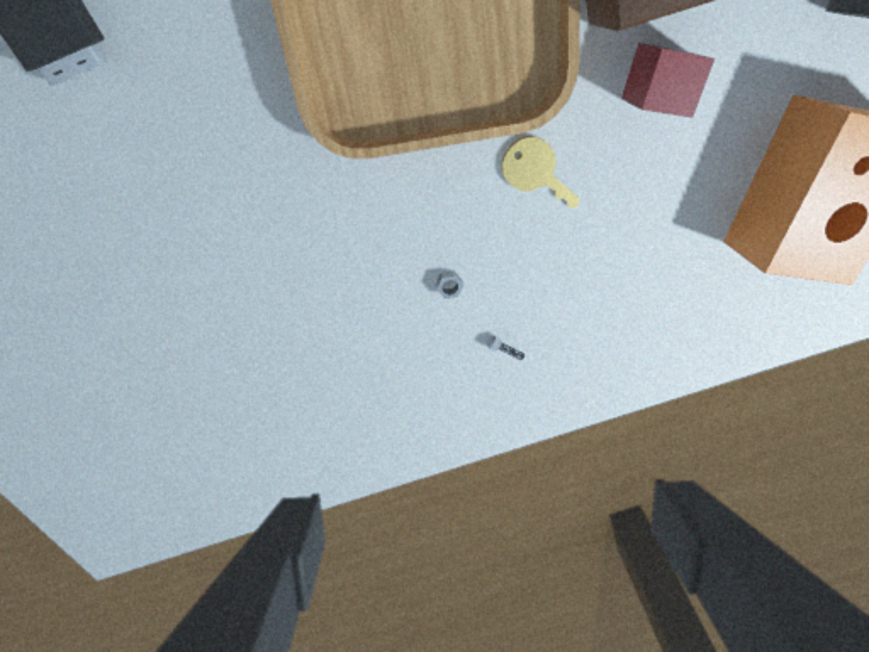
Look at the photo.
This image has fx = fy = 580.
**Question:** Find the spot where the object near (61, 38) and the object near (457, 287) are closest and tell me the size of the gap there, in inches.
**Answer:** 6.8

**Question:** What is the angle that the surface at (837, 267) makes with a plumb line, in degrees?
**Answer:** 90

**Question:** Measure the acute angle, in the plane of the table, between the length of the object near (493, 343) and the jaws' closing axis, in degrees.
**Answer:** 34

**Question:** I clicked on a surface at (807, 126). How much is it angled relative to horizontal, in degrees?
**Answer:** 90

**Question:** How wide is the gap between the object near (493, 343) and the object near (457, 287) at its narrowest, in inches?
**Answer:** 1.4

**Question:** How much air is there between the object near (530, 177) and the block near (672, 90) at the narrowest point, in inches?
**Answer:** 1.5

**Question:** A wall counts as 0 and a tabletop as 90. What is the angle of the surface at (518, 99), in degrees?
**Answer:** 90

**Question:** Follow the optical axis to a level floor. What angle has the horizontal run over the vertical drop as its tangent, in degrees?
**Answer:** 32

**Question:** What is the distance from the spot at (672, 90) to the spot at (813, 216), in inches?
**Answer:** 3.7

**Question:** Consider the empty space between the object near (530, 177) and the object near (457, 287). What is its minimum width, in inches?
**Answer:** 2.1

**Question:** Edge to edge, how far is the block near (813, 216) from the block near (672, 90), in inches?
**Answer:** 2.4

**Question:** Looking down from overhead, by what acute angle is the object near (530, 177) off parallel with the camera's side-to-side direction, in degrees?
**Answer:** 48

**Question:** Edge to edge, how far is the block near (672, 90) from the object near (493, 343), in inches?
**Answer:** 5.4

